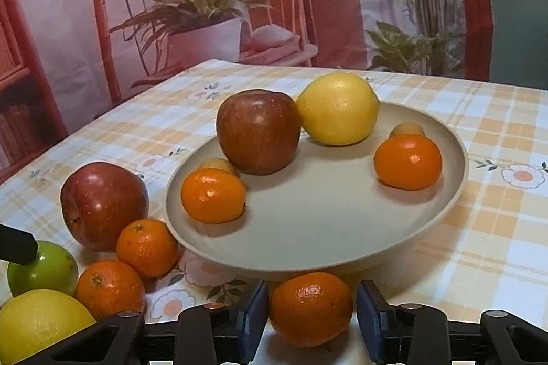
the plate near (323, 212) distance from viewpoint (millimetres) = 242
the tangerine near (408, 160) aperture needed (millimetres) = 43
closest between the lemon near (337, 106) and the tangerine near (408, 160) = tangerine
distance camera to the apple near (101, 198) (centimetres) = 21.8
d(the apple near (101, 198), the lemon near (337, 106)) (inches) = 6.7
